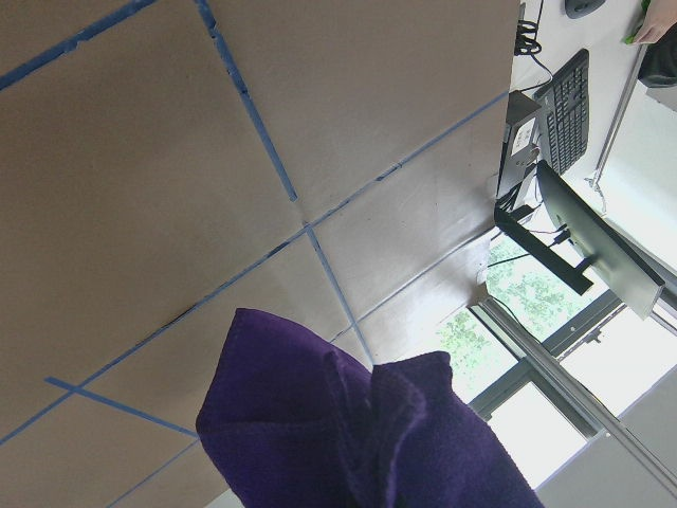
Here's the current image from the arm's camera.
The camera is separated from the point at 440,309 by one thousand three hundred sixty-one millimetres.
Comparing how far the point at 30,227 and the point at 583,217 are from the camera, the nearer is the point at 30,227.
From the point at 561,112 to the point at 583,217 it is three hundred forty millimetres.
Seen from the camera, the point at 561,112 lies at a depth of one thousand one hundred fifty-six millimetres.
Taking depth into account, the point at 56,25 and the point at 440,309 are one thousand one hundred fifty millimetres apart.
